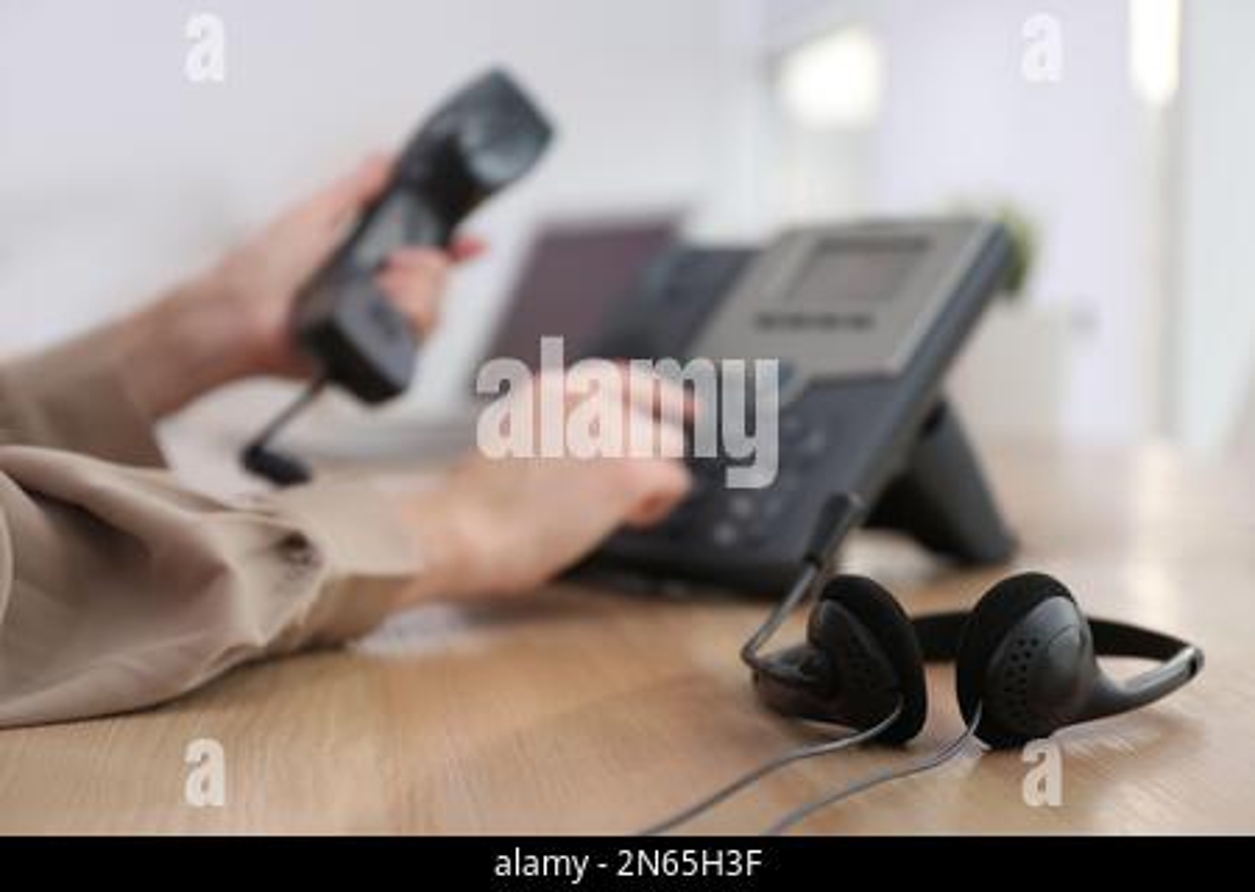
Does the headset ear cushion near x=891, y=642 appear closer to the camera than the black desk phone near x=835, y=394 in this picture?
Yes.
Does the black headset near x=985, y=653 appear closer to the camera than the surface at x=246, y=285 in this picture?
Yes.
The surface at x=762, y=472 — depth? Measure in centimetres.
95.3 centimetres.
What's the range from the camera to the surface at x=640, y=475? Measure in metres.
0.915 metres.
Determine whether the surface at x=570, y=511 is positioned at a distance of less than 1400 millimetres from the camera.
Yes.
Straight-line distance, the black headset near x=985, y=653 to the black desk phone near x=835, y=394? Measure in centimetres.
28.1 centimetres.
